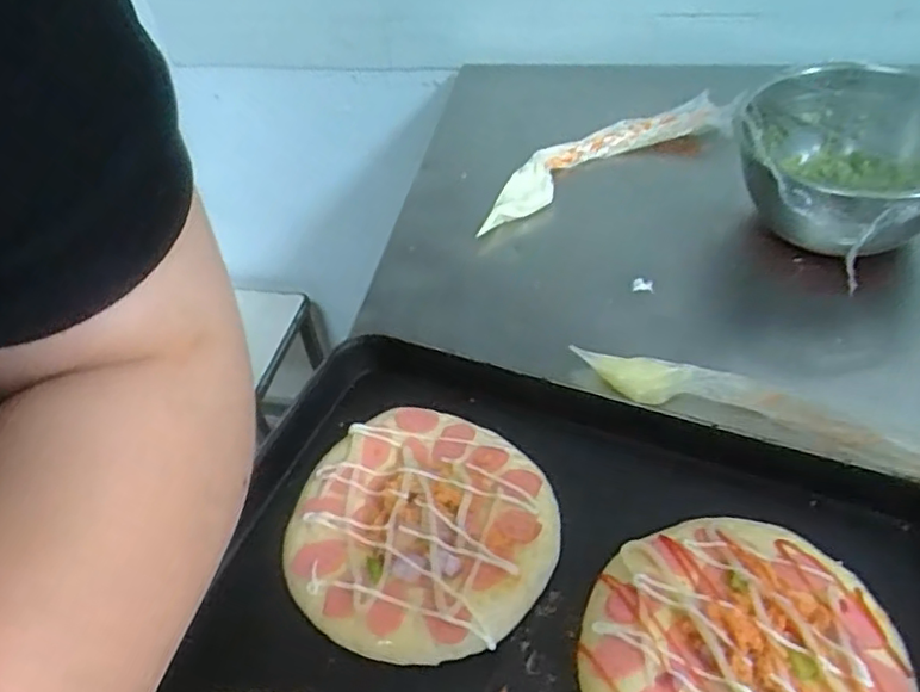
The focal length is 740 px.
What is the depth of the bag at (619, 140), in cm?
68.4
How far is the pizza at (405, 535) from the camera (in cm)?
42.6
